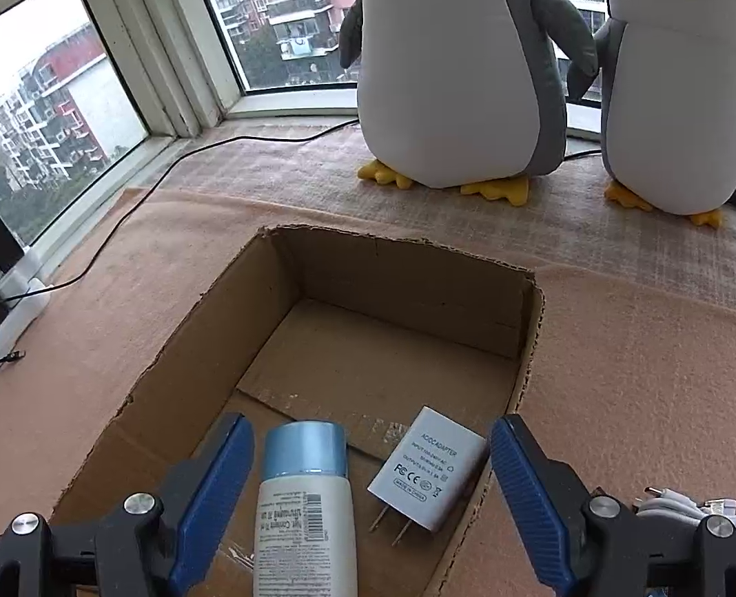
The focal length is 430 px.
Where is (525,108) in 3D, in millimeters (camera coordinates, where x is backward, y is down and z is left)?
(-270, -138, -113)

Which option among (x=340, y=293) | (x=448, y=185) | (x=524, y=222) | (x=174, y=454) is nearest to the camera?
(x=174, y=454)

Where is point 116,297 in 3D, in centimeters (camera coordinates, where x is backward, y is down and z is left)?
(-35.9, -0.3, 24.3)

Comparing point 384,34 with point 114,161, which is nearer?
point 384,34

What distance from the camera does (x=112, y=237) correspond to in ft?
1.43

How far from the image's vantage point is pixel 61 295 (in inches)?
15.49

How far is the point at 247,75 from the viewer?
55.4cm

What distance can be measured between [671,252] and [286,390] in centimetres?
28.2

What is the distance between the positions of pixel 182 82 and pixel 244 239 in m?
0.35

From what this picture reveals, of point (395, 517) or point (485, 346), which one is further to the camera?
point (485, 346)

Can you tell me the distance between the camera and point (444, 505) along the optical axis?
161 mm

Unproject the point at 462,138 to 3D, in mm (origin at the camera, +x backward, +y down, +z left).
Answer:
(-296, -120, -70)

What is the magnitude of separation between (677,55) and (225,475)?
1.053 ft

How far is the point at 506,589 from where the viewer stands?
151 mm

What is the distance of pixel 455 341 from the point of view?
9.39 inches

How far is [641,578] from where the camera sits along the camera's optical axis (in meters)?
0.05

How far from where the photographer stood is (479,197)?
0.33 metres

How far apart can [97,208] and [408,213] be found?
43.8cm

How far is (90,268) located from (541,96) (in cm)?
47.4

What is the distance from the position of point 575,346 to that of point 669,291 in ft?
0.29

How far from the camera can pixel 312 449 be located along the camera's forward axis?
18.8 centimetres

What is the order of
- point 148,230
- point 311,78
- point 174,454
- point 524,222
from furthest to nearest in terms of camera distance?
point 311,78 > point 148,230 > point 524,222 > point 174,454

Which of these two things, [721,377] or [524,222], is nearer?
[721,377]
